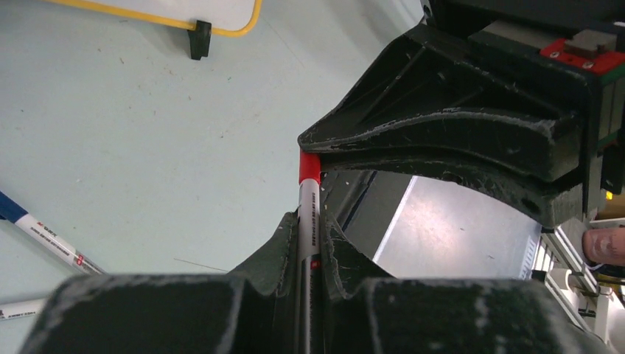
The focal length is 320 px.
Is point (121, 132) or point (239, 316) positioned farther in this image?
point (121, 132)

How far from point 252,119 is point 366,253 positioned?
0.214 metres

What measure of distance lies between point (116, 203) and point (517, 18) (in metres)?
0.292

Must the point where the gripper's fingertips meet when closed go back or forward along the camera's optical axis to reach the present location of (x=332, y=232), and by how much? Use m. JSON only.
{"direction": "back", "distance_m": 0.039}

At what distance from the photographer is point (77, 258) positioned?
0.239 meters

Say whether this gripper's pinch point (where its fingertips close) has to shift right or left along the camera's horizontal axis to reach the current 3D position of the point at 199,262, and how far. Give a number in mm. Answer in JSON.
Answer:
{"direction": "left", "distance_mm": 106}

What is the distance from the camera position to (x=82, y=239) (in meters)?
0.248

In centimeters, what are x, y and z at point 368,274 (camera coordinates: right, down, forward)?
(1.3, 2.5, 8.0)

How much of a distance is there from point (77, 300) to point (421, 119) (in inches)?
4.57

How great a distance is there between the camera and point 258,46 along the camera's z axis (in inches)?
13.95

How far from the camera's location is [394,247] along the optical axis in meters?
0.430

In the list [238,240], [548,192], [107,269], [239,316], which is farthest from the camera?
[238,240]

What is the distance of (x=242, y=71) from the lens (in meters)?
0.340

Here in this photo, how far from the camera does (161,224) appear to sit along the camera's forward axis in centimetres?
28.1

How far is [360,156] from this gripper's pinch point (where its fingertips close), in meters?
0.040

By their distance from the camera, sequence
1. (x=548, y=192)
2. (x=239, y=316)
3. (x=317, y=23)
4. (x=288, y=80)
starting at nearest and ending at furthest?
(x=239, y=316)
(x=548, y=192)
(x=288, y=80)
(x=317, y=23)

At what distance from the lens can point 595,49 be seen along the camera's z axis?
3.17 inches

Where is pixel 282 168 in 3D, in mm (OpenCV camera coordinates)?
(-36, -10, 355)

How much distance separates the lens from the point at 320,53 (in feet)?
1.321

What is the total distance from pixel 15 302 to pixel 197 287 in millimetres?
285

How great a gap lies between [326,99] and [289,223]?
303mm

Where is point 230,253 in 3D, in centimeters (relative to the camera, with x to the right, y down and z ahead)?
(-8.3, 7.5, 31.2)

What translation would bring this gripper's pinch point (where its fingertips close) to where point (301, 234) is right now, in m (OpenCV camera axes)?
(-0.003, 0.001, -0.038)

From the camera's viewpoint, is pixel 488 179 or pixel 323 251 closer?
pixel 323 251

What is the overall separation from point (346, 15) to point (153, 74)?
27.3 centimetres

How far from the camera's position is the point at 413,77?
0.147 metres

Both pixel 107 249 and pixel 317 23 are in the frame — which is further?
pixel 317 23
